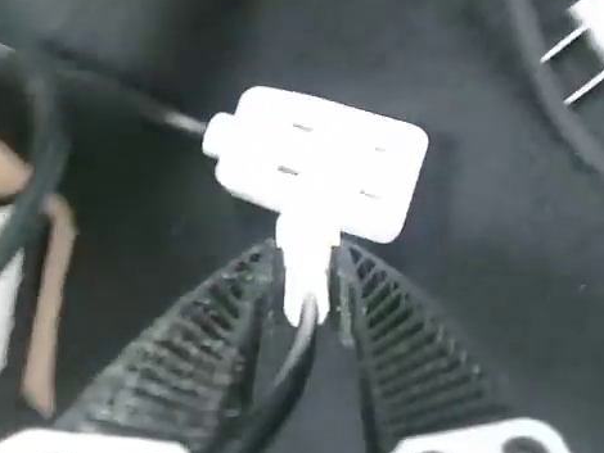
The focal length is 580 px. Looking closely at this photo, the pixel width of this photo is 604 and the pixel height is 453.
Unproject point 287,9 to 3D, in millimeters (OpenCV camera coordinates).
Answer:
(-4, -63, 166)

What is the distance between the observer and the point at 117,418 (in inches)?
3.43

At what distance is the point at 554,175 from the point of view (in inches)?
6.40

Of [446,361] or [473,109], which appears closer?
[446,361]

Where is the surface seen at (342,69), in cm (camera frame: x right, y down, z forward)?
(1.2, -4.6, 16.7)

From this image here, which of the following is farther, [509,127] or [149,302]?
[149,302]

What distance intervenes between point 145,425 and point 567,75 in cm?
13.8

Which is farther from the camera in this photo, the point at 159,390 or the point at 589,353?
the point at 589,353

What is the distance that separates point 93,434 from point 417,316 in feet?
0.180

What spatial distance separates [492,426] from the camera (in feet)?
0.265

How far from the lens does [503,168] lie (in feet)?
0.540

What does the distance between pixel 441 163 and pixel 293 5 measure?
63 mm

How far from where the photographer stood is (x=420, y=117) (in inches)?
6.52

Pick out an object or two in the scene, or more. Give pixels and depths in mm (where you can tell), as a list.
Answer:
- white outlet socket [320, 161]: 163 mm
- small white two-prong plug [307, 247]

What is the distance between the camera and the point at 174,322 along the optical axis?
10.5 cm

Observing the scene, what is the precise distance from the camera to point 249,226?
18.0 centimetres

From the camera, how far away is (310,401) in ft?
0.613

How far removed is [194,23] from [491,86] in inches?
3.48
